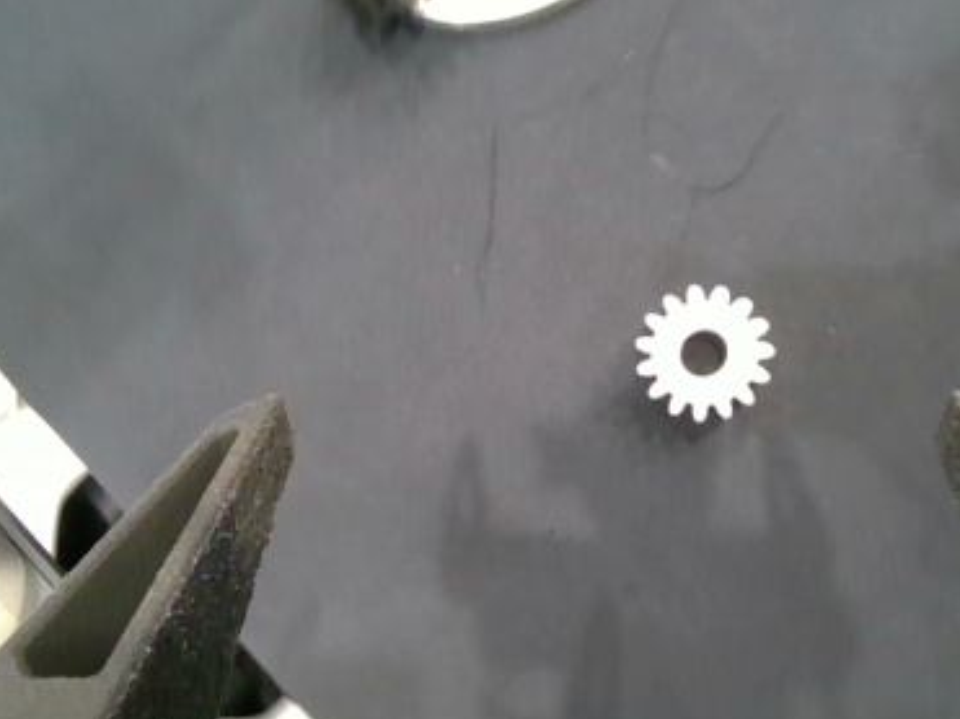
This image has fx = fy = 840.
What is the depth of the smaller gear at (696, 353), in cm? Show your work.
True size ≈ 4.0 cm
Endpoints: (643, 353), (774, 353)
Apparent size = 774 − 643 = 131 px
Depth = focal length × true size / apparent size = 840 × 4.0 / 131 = 25.6 cm
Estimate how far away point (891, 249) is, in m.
0.27
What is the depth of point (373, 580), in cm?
30.6
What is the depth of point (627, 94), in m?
0.28
